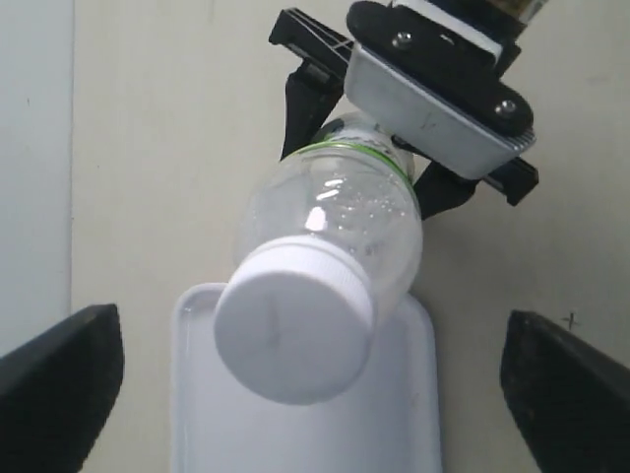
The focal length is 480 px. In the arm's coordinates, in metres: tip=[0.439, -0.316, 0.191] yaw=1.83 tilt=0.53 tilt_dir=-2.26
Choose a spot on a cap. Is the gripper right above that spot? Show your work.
Cap: at (292, 320)
Going straight down, the gripper lands at: (320, 343)
Offset right in the image ≈ -0.003 m
Offset up in the image ≈ 0.007 m
Image right, in the arm's axes = (cos(yaw), sin(yaw)) = (cos(1.83), sin(1.83)) = (-0.256, 0.967)
Image up, in the arm's axes = (-sin(yaw), cos(yaw)) = (-0.967, -0.256)
Move = offset right · image right + offset up · image up = -0.003 · (-0.256, 0.967) + 0.007 · (-0.967, -0.256) = (-0.006, -0.005) m
Target = tip + move = (0.439, -0.316) + (-0.006, -0.005) = (0.433, -0.321) m
Distance to move = √((-0.006)² + (-0.005)²) = 0.008 m
Lined up (within 0.02 m)? 0.008 < 0.02, so yes
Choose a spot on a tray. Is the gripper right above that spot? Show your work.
Tray: at (192, 413)
Going straight down, the gripper lands at: (320, 343)
Offset right in the image ≈ -0.166 m
Offset up in the image ≈ -0.100 m
Image right, in the arm's axes = (cos(yaw), sin(yaw)) = (cos(1.83), sin(1.83)) = (-0.256, 0.967)
Image up, in the arm's axes = (-sin(yaw), cos(yaw)) = (-0.967, -0.256)
Move = offset right · image right + offset up · image up = -0.166 · (-0.256, 0.967) + (-0.100) · (-0.967, -0.256) = (0.139, -0.135) m
Target = tip + move = (0.439, -0.316) + (0.139, -0.135) = (0.578, -0.451) m
Distance to move = √(0.139² + (-0.135)²) = 0.194 m
Lined up (within 0.02 m)? 0.194 ≥ 0.02, so no
